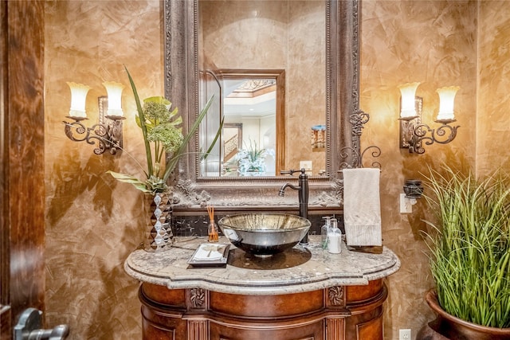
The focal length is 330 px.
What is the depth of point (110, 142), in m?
1.72
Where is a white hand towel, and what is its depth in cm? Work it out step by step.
Location: (362, 206)
Opposite edges: (360, 168), (364, 245)
Size in the image = √((364 - 360)² + (245 - 168)²) = 77 px
Physical size ≈ 36.9 cm
Distance from the camera = focal length × physical size / size in the image = 330 × 36.9 / 77 = 158.1 cm
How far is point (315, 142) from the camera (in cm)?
180.3
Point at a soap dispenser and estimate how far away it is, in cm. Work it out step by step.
Location: (334, 238)
Opposite edges: (334, 218), (335, 253)
Size in the image = √((335 - 334)² + (253 - 218)²) = 35 px
Physical size ≈ 15.9 cm
Distance from the camera = focal length × physical size / size in the image = 330 × 15.9 / 35 = 149.9 cm
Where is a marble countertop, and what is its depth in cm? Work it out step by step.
Location: (260, 271)
Opposite edges: (124, 267), (399, 267)
Size in the image = 399 - 124 = 275 px
Physical size ≈ 109.2 cm
Distance from the camera = focal length × physical size / size in the image = 330 × 109.2 / 275 = 131.0 cm
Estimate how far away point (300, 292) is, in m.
1.23
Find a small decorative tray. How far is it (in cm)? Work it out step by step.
Location: (210, 255)
Opposite edges: (188, 260), (228, 251)
Size in the image = √((228 - 188)² + (260 - 251)²) = 41 px
Physical size ≈ 17.2 cm
Distance from the camera = focal length × physical size / size in the image = 330 × 17.2 / 41 = 138.4 cm
